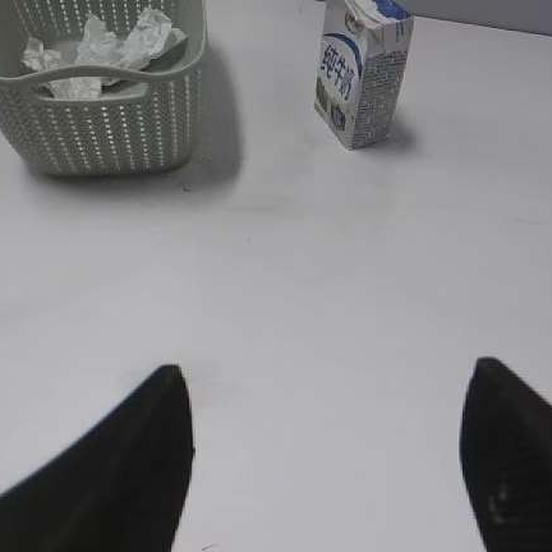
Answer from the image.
Depth of the basket at column 139, row 128 from the viewer?
Options: 85.3 centimetres | 166.6 centimetres | 43.7 centimetres | 325.5 centimetres

43.7 centimetres

What's the sideways correction so the jaws line up with the basket at column 139, row 128?
Options: left by 12.6 centimetres | right by 12.6 centimetres

left by 12.6 centimetres

